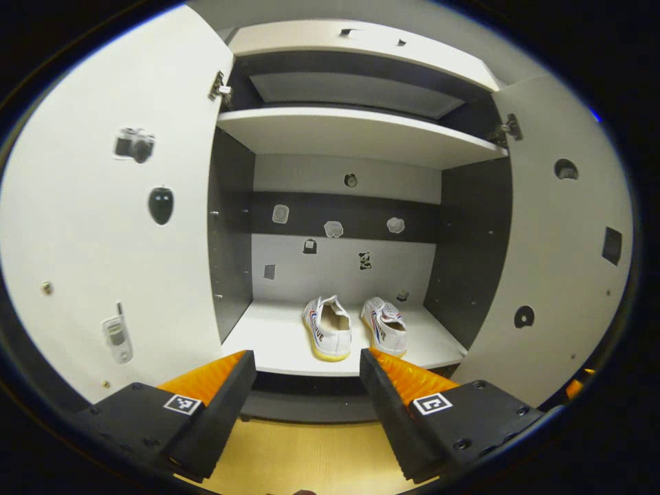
> When you look at this photo, can you tell me which of the two, point (166, 364) or the open cabinet seen at (349, 131), is positioned farther away from the camera that took it?
The open cabinet seen at (349, 131).
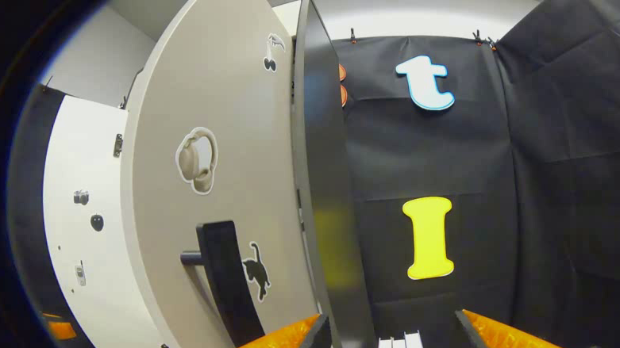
> When you look at this photo, can you tell me which of the two, point (431, 94) or point (325, 190), is positioned farther away from the camera that took it?
Point (431, 94).
